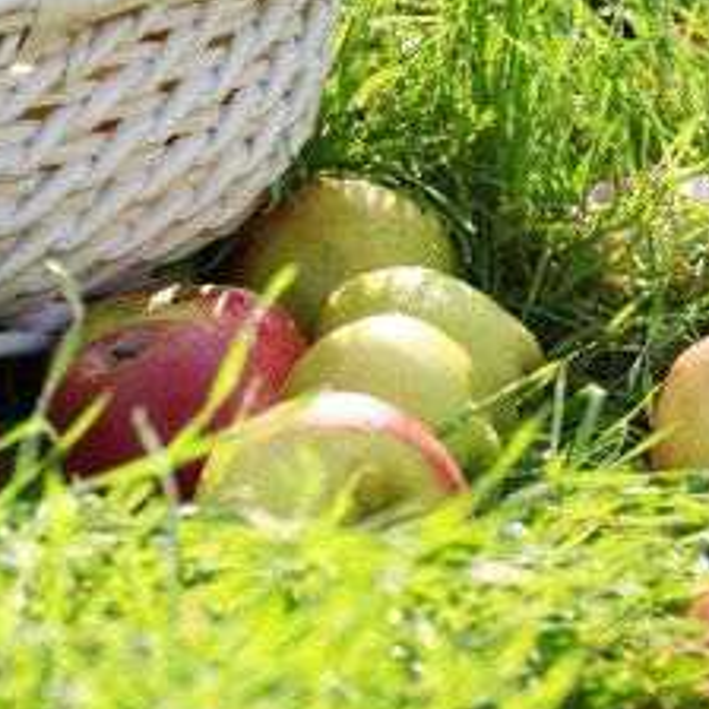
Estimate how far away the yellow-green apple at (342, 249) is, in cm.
155.4
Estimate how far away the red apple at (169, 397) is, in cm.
143.1
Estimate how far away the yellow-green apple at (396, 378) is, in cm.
144.8
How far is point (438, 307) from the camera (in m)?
1.498
